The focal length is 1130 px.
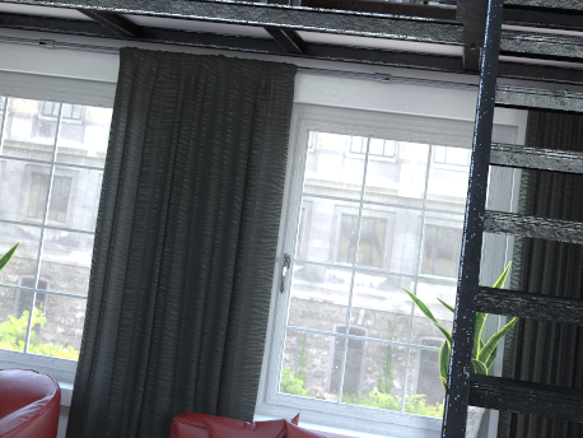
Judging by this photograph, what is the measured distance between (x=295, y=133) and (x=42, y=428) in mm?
1918

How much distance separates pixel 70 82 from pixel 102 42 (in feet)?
1.04

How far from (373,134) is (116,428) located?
1.96 metres

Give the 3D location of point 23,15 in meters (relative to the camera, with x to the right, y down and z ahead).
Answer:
(-1.44, -1.08, 5.94)

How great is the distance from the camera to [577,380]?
5.44 meters

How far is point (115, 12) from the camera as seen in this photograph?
4970 mm

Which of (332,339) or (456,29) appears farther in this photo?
(332,339)

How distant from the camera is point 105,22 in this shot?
5.41 meters

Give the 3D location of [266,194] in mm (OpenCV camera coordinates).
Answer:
(-125, -126, 5665)

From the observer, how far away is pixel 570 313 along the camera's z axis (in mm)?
2506

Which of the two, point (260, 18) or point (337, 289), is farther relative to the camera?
point (337, 289)

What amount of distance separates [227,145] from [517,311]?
3.35 metres

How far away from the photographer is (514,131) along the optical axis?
5725 mm

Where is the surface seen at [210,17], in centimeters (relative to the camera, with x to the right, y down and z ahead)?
(-35, -88, 486)

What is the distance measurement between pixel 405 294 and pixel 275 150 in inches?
38.7

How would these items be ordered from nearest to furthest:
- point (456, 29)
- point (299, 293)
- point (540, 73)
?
point (456, 29)
point (540, 73)
point (299, 293)

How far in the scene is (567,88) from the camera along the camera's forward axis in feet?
18.2

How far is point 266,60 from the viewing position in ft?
19.0

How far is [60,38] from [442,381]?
8.70ft

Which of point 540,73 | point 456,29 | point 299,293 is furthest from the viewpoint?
point 299,293

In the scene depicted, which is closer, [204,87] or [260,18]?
[260,18]

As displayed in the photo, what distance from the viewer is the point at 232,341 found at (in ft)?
18.8

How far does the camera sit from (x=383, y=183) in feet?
19.2
